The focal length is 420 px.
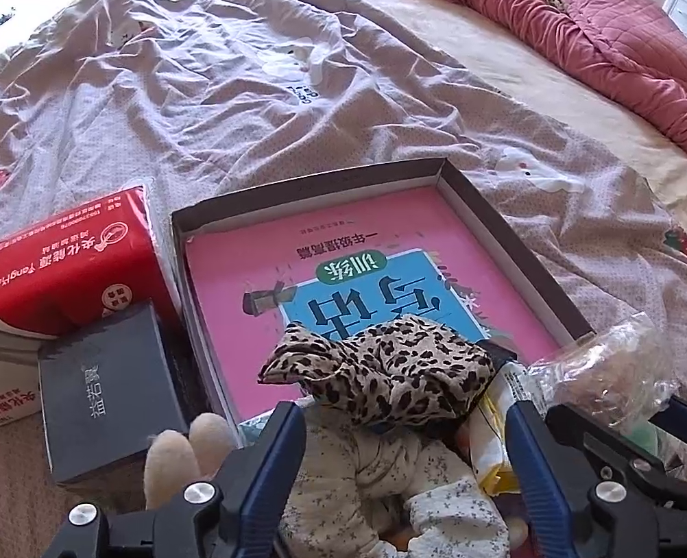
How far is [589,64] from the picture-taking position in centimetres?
60.4

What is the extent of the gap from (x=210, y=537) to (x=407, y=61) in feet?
1.779

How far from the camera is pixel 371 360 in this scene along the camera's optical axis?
0.600ft

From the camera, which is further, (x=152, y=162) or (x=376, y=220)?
(x=152, y=162)

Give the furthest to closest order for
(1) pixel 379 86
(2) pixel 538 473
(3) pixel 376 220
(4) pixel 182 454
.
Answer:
(1) pixel 379 86
(3) pixel 376 220
(4) pixel 182 454
(2) pixel 538 473

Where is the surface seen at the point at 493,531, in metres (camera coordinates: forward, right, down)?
(0.138, 0.057, 0.101)

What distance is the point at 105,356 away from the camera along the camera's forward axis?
17.4 centimetres

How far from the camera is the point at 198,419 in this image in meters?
0.158

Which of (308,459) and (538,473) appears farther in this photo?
(308,459)

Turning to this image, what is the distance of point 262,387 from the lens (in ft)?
0.744

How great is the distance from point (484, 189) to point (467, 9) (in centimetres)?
71.7

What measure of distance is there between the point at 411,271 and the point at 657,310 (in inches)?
8.62

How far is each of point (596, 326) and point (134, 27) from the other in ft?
2.311

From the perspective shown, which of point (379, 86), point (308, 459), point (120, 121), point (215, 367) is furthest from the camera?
point (379, 86)

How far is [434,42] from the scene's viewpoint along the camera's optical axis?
614 mm

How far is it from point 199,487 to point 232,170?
28.3cm

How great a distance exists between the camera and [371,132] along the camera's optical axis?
0.386 meters

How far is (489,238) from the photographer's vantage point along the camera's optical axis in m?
0.308

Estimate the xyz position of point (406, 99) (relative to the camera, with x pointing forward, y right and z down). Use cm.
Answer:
(45.0, 6.7, -20.8)

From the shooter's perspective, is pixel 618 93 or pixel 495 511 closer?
pixel 495 511

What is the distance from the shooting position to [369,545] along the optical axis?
0.146 meters

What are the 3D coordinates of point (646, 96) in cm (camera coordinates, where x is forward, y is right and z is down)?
(54.8, 51.4, -33.5)

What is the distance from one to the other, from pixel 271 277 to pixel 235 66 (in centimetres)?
34.0
